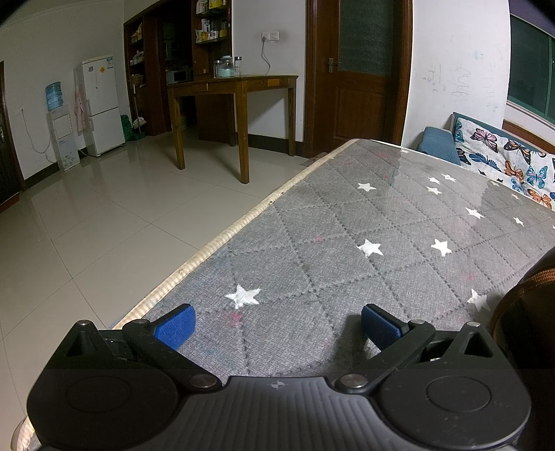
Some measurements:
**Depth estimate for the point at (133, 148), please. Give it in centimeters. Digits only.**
274

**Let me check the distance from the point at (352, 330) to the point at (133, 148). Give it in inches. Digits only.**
136

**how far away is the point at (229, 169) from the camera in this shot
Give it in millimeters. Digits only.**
2006

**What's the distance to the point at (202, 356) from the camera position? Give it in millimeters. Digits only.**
130

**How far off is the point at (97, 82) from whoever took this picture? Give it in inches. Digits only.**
83

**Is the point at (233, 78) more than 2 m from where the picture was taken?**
no

